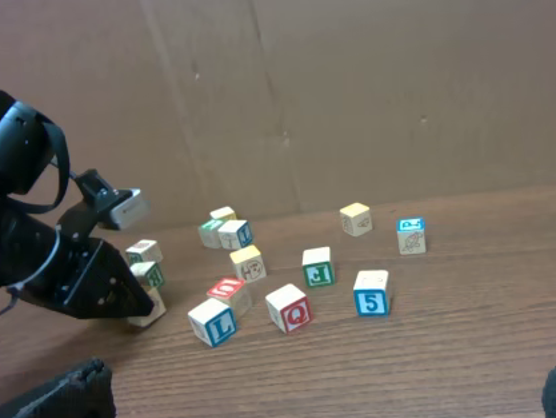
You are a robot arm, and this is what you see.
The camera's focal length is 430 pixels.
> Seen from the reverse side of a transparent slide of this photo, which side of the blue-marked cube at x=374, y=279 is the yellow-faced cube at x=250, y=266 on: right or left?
right
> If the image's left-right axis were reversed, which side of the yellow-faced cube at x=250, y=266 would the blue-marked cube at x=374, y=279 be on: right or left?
left
